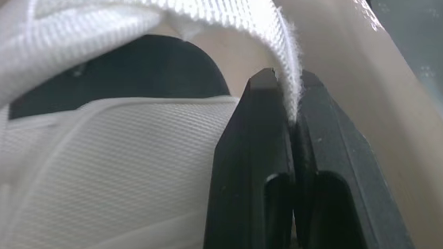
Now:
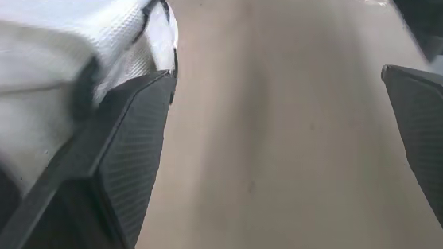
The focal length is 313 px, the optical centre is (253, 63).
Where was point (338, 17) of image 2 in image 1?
[337, 39]
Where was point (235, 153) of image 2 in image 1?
hidden
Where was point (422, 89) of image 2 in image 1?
on the gripper
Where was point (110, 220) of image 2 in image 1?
on the gripper
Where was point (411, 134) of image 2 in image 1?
on the gripper
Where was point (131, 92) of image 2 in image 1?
on the gripper
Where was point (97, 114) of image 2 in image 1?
on the gripper
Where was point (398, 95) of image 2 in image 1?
on the gripper
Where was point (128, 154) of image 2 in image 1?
on the gripper
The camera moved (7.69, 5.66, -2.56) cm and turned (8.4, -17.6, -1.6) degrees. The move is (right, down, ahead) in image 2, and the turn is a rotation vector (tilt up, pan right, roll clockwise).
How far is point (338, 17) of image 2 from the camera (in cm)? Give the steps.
Same point in image 1: (337, 39)
Lens distortion: small
Without the rotation = (337, 39) rotated by (-8.4, 17.6, 1.6) degrees = (454, 89)
Parallax in x = 454 - 338 = 116 px
Pixels from centre = 454 - 253 = 201 px
Depth = (focal length * move right - pixels from centre * move ahead) / parallax = (313 * 7.69 - 201 * (-2.56)) / 116 = (2406.97 - (-514.56)) / 116 = 2921.53 / 116 = 25.2 cm
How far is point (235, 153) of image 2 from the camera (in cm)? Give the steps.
Same point in image 1: hidden, so can't triangulate
Estimated depth ≈ 15.6 cm
